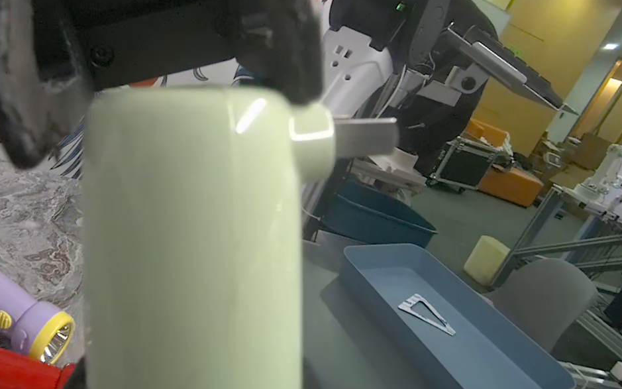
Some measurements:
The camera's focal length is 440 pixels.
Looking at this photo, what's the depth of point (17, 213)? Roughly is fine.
47 cm.
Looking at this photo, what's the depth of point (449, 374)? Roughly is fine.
60 cm.
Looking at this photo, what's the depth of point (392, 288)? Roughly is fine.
75 cm.
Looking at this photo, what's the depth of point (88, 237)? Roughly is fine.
6 cm.
